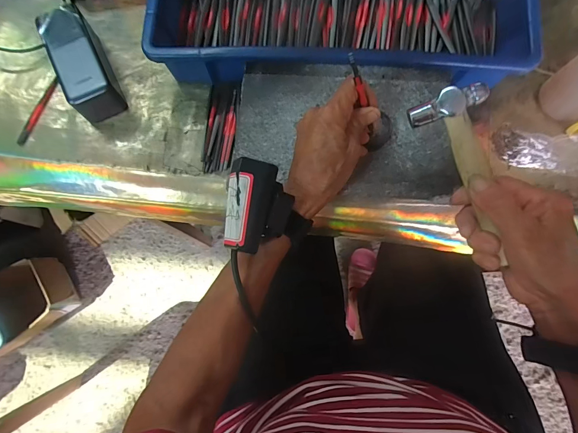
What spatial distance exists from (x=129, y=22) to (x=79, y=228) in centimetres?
51.2

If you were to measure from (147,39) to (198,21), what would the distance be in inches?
3.25

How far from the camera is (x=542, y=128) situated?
429 mm

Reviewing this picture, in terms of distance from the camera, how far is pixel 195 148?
0.42 m

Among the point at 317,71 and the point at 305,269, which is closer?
the point at 317,71

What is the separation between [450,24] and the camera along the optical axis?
40.7 centimetres

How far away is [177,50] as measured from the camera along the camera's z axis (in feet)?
1.17

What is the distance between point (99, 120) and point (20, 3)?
217mm

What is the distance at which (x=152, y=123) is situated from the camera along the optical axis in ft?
1.37

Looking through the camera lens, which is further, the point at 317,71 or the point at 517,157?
the point at 517,157

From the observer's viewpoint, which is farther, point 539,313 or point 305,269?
point 305,269

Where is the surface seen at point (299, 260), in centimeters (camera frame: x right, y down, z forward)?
(1.4, 6.7, 49.5)

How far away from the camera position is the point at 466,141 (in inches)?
11.33

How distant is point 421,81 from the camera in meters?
0.38

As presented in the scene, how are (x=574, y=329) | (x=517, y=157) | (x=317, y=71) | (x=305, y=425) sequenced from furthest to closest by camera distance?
(x=517, y=157), (x=317, y=71), (x=305, y=425), (x=574, y=329)

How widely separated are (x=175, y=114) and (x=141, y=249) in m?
0.59

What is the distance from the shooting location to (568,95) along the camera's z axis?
0.40 metres

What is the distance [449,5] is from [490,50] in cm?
7.5

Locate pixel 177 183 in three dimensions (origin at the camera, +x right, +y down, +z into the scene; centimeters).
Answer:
(-14.0, -4.1, 40.8)

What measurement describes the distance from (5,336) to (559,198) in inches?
38.83

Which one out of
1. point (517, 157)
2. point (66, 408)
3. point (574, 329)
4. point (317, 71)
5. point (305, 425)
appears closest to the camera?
point (574, 329)

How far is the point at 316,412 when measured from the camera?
282 millimetres

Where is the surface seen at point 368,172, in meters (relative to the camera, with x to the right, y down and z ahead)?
(0.082, -0.046, 0.354)
